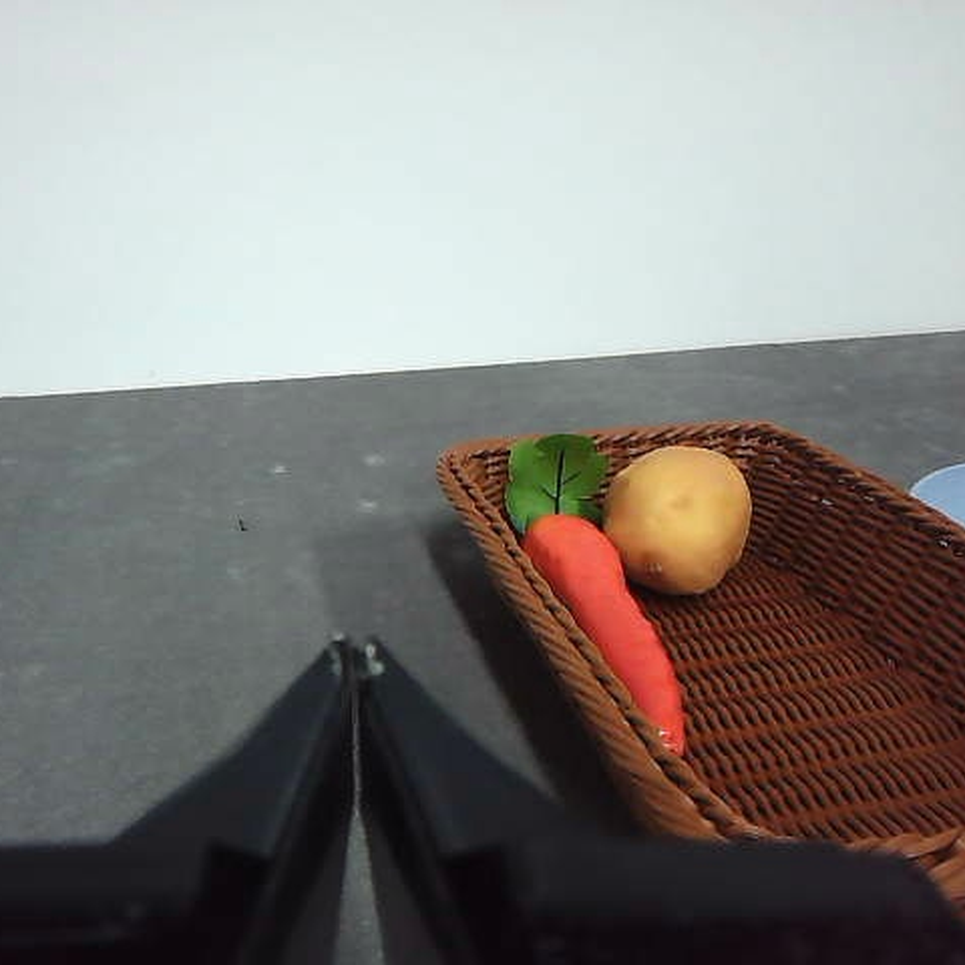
Operator: Pretend the robot grabs the round tan potato and brings it to the basket at (829, 664). Does the gripper carry it left or right in the frame?
Robot: Right.
Operator: Does the round tan potato measure less than 1 inch in width? Write 1 for yes and 0 for no.
Robot: 0
Operator: In this photo, which way must the basket at (829, 664) travel vertically to reach the round tan potato: up or down?
Robot: Up.
Operator: To get to the basket at (829, 664), must the carrot move right or left in the picture?
Robot: Right.
